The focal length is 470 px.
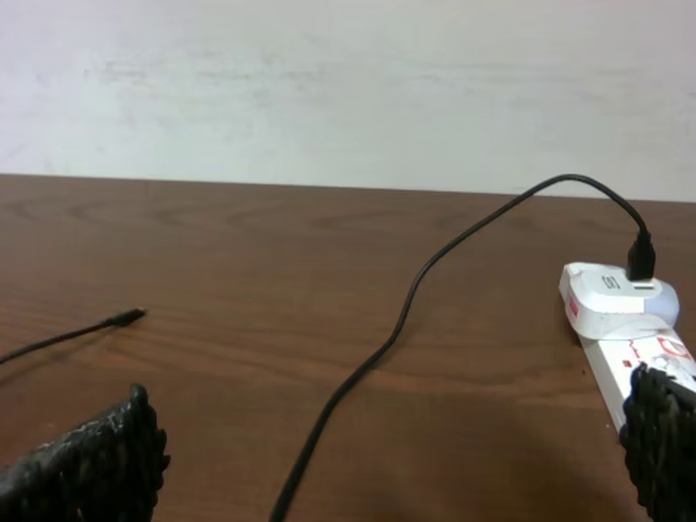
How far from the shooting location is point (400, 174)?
61.0 centimetres

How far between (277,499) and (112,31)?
1.872 ft

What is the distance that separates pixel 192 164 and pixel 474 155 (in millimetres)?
375

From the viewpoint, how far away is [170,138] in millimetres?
637

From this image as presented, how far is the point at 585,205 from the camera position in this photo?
1.838 ft

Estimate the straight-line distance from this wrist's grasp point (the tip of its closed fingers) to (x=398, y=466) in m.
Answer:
0.198

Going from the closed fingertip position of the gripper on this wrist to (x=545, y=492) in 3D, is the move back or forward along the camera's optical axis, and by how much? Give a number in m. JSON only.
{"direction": "forward", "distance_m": 0.157}

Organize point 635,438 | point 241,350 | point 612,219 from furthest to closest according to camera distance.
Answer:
point 612,219 > point 241,350 > point 635,438

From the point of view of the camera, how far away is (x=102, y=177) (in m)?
0.688

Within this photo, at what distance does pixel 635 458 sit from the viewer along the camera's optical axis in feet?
0.299

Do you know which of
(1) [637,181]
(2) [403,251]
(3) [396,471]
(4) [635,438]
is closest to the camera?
(4) [635,438]

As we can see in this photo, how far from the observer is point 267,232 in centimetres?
52.9

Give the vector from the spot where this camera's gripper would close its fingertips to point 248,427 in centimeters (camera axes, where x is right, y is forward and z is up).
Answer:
(-6.8, 20.8, -7.1)

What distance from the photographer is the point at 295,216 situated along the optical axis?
55.9 cm

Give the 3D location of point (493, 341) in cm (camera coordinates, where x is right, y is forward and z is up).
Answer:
(11.3, 35.8, -6.2)

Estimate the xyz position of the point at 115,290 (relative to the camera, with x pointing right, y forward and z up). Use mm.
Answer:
(-210, 441, -27)

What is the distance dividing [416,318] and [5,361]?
315mm

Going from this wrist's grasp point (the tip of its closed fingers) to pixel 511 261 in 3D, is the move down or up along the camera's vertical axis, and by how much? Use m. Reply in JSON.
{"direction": "up", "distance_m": 0.034}

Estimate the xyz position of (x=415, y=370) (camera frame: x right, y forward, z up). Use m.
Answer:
(0.049, 0.337, -0.079)

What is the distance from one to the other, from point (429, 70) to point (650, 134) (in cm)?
27.3

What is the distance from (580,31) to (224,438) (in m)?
0.526

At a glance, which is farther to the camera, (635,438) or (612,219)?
(612,219)

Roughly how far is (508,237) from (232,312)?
29.4cm

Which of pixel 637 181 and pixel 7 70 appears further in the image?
pixel 7 70

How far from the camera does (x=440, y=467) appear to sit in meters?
0.269

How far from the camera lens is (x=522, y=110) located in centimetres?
54.3

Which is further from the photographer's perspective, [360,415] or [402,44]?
[402,44]
